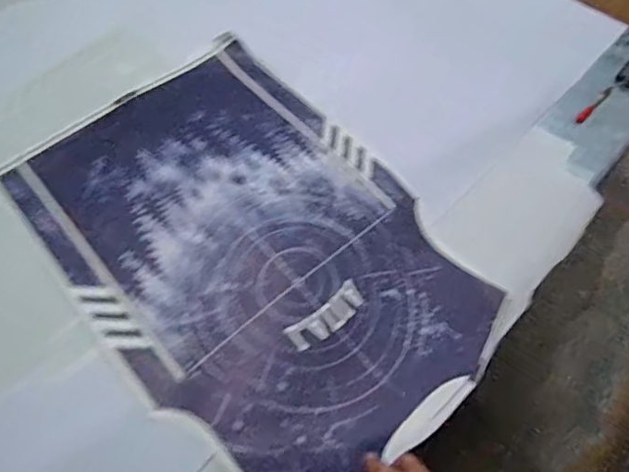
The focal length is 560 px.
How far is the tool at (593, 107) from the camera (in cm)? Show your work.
Edges: (575, 124), (612, 86)
True span parallel to the image plane ≈ 10.4 cm
Span in the image = √((612 − 575)² + (124 − 86)²) = 53 px
Distance from the camera = focal length × true span / span in the image = 560 × 10.4 / 53 = 109.9 cm
